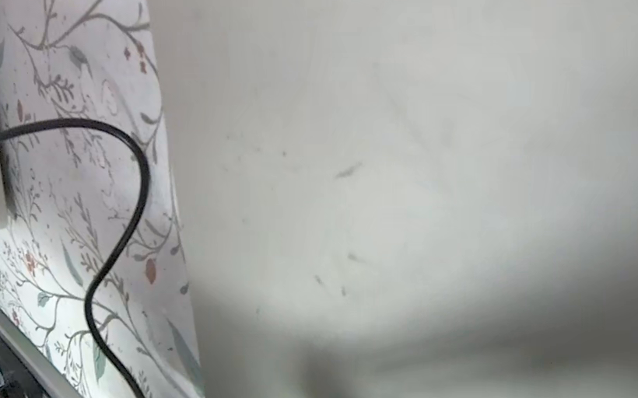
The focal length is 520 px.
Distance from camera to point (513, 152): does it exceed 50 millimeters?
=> yep
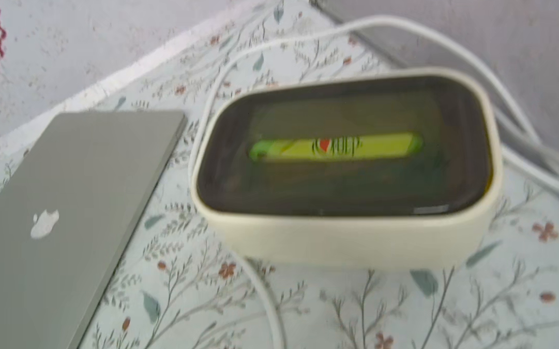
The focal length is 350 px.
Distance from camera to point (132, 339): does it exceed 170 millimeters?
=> yep
